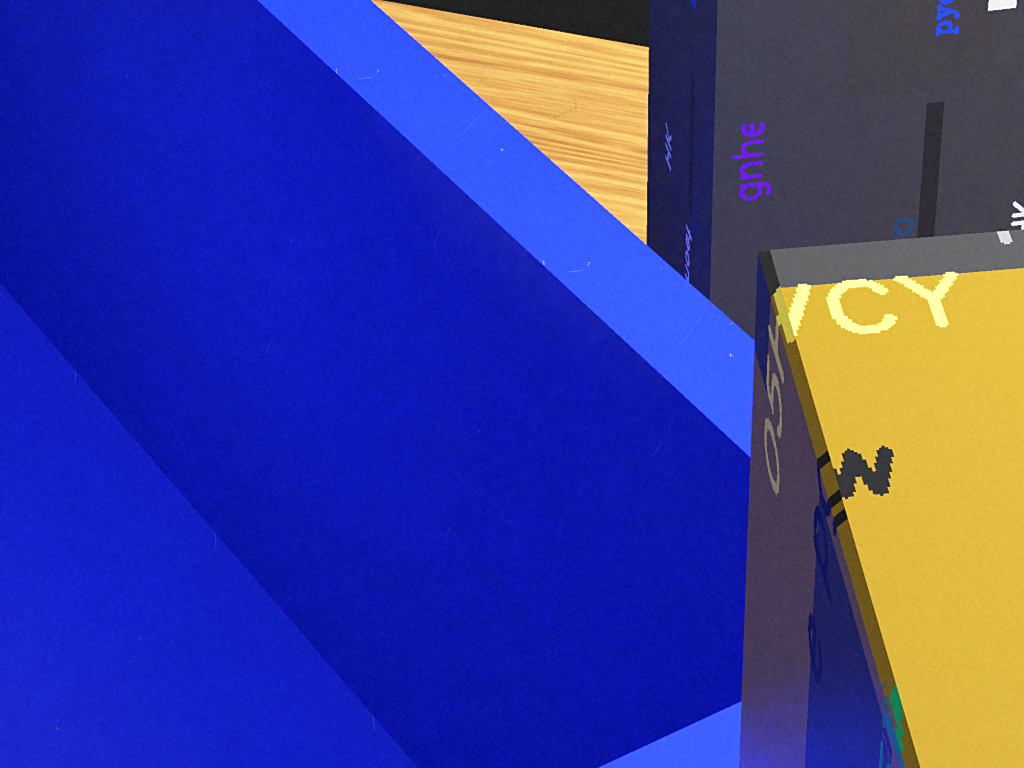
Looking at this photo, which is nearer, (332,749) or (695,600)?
(695,600)

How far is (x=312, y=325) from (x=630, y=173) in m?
0.164

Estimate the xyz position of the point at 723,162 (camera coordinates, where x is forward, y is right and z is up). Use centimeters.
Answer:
(49.1, 3.0, 3.2)

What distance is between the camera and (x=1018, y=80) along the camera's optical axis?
0.492 m

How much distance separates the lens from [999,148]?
1.635ft

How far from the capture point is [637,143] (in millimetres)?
652

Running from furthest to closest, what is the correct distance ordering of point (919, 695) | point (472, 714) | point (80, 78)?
point (80, 78) → point (472, 714) → point (919, 695)

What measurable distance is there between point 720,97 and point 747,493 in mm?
104

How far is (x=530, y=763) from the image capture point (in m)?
0.478

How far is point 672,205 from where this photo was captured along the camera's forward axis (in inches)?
20.71

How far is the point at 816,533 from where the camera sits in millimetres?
258

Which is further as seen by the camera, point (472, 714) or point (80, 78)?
point (80, 78)

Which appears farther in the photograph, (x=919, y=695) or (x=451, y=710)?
(x=451, y=710)

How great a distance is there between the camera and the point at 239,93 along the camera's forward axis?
0.485m

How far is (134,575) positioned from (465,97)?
0.135 m

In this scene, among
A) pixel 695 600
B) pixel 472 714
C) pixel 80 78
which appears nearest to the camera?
pixel 695 600

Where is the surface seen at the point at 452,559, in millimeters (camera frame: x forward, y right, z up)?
(477, -8, -24)

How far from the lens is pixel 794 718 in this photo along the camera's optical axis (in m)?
0.276

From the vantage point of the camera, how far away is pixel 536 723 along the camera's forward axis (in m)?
0.471

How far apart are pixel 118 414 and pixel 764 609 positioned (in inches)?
12.09

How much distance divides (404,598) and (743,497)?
11.2 cm

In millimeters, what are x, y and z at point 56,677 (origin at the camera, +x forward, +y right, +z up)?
(534, -71, -45)

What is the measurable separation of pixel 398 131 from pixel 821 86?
7.3 cm
